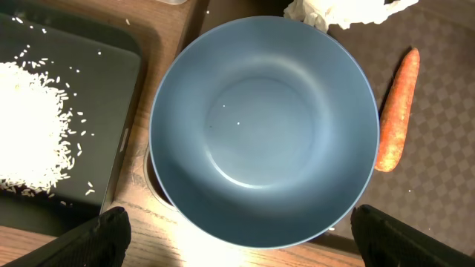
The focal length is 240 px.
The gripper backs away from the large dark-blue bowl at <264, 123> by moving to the left.
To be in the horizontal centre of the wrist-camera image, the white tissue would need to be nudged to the left.
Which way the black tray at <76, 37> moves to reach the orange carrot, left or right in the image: right.
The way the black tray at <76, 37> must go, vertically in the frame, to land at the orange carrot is down.
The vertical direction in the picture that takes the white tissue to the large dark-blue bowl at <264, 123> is down.
